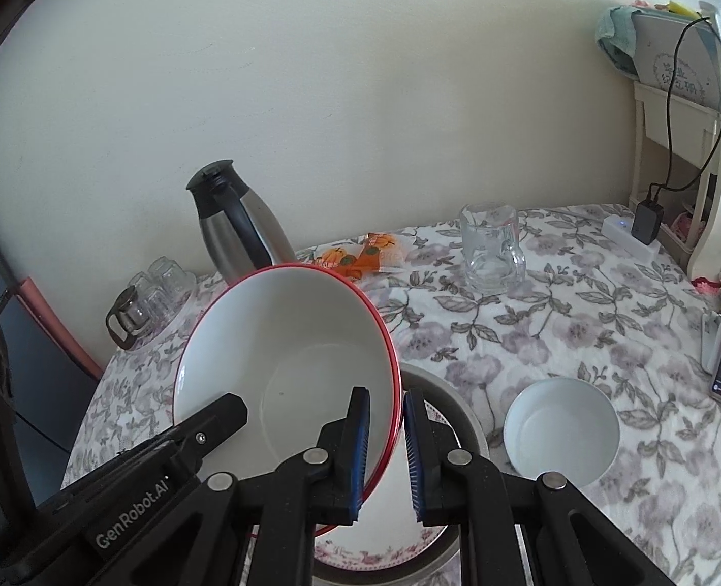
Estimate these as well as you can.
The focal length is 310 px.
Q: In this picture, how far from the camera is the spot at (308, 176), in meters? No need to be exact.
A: 0.59 m
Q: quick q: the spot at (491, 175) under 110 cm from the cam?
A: yes
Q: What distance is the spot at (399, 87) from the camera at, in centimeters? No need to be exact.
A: 46 cm
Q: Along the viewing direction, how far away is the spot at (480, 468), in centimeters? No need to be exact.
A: 7 cm
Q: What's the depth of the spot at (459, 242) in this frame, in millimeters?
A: 526 mm
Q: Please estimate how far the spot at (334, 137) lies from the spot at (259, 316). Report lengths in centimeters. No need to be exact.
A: 48 cm
